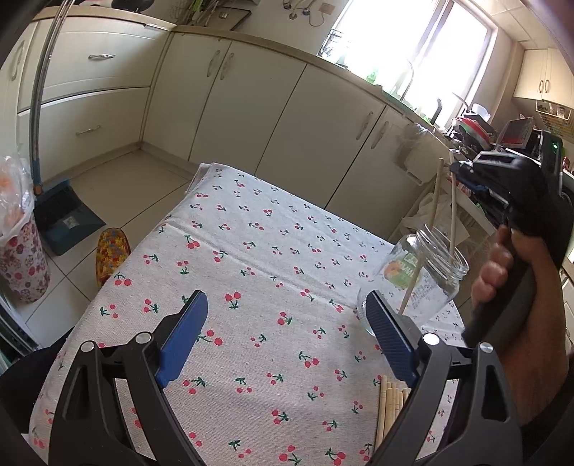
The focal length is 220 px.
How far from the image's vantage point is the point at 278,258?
23.9 centimetres

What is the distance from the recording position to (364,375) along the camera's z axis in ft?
0.53

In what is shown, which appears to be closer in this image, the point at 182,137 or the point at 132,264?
the point at 132,264

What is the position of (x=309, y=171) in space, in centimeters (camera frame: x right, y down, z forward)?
(10.7, -27.8, 97.7)

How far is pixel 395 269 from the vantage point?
18.5 cm

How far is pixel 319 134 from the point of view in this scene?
0.88 metres

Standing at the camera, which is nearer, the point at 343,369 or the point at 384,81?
the point at 343,369

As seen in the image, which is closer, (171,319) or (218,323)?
(171,319)

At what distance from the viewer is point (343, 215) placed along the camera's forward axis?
1049 millimetres

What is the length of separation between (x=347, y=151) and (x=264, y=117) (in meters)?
0.40

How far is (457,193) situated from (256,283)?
803 mm

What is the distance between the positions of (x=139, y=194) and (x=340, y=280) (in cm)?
92.4

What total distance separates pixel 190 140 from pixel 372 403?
47.05 inches

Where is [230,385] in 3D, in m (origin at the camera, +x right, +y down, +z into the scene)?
(-0.036, 0.100, 0.116)

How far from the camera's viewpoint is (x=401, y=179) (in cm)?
88.3

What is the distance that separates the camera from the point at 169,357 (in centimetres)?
6.3

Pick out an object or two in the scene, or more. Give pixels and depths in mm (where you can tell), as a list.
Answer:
- flowered bin [22,265]
- clear glass jar [423,283]
- dustpan [61,212]
- cherry-print tablecloth [251,251]: 229 mm

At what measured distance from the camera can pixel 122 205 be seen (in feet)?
2.36
